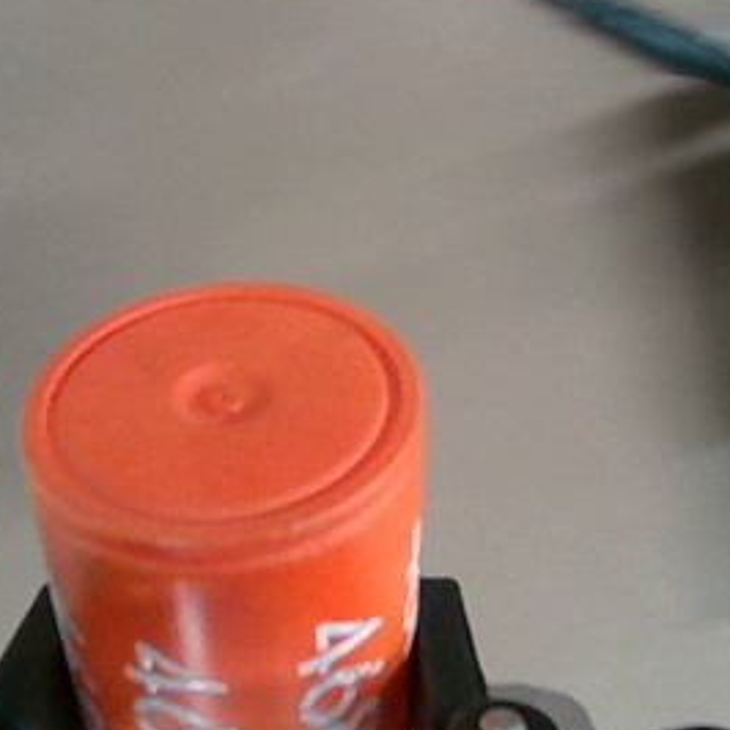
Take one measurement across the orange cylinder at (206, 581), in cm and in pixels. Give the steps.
Physical size ≈ 4.2 cm
Edge pixels: (50, 581), (415, 581)
Size in pixels = 415 − 50 = 365 px
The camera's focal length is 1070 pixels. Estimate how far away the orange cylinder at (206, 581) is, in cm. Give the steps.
Distance from the camera = focal length × physical size ÷ size in pixels = 1070 × 4.2 ÷ 365 = 12.3 cm
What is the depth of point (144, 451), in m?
0.115
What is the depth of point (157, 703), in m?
0.120
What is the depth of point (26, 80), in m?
0.270
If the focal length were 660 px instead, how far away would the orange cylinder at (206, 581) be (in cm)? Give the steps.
Distance from the camera = focal length × physical size ÷ size in pixels = 660 × 4.2 ÷ 365 = 7.6 cm
